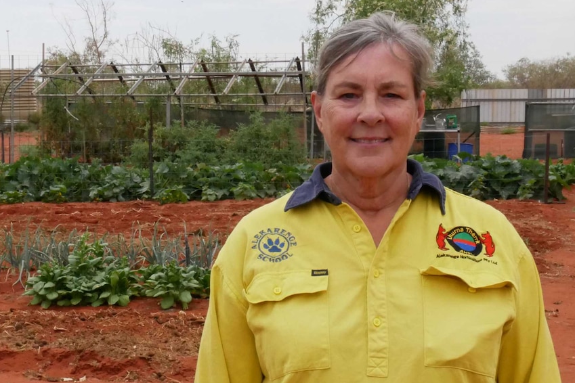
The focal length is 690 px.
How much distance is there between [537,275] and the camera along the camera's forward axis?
1.96m

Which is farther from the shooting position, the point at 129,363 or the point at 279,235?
the point at 129,363

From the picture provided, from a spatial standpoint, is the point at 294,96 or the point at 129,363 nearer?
the point at 129,363

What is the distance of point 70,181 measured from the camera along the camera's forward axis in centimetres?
1345

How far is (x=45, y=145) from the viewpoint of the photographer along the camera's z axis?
1933 centimetres

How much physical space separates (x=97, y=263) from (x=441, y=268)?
4841 mm

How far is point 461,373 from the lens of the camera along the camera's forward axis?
5.87ft

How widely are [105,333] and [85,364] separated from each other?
0.60m

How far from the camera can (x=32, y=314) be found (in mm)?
5618

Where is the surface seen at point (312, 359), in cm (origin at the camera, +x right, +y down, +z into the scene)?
(7, 44, 179)

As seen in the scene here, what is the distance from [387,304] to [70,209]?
10.6 metres

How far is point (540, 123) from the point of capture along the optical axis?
2107 centimetres

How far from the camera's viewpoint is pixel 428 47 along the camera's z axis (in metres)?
2.04

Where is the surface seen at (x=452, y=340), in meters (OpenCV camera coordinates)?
(0.43, 0.39, 1.79)

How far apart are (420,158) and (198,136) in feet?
18.3

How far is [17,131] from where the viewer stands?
31452 millimetres

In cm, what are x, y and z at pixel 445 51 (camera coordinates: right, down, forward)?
(572, -509, 2507)

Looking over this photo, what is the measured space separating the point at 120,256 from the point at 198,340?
1861 millimetres

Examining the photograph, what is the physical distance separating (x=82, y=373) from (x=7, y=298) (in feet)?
6.64

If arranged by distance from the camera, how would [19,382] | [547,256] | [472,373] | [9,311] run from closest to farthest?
[472,373]
[19,382]
[9,311]
[547,256]

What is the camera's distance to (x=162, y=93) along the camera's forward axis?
1967 centimetres

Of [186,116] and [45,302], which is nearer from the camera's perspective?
[45,302]

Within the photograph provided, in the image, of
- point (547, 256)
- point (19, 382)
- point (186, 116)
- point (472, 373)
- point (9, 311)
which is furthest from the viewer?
point (186, 116)
